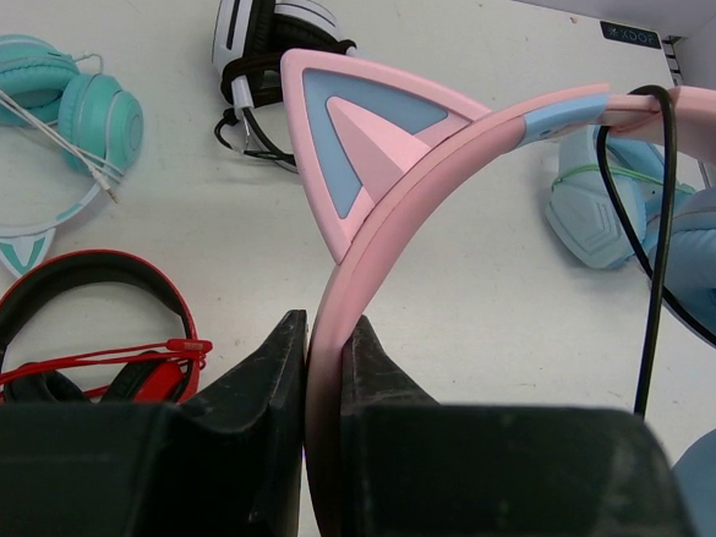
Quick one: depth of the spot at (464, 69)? Around 62.9 cm.
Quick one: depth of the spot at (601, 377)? Around 54.4 cm.
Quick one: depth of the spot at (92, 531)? Around 3.0 cm.
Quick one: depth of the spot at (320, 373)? Around 11.3 cm.
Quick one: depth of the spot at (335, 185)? Around 11.7 cm.
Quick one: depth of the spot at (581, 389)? Around 53.2 cm.
